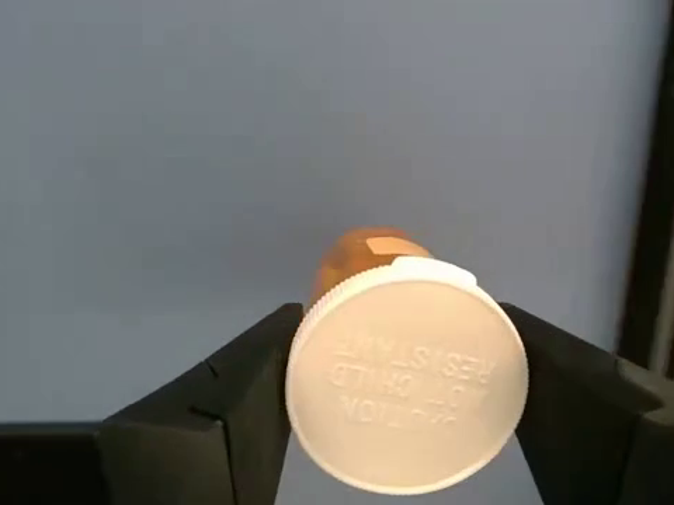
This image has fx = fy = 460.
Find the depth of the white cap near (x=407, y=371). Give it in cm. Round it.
Looks like 8 cm.
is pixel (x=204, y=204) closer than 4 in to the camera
no
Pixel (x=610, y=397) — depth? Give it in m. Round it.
0.06 m or so.
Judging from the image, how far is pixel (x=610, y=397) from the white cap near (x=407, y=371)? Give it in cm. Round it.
About 3 cm.
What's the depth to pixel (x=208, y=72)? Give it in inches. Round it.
Roughly 6 in from the viewpoint.
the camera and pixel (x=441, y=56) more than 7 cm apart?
yes
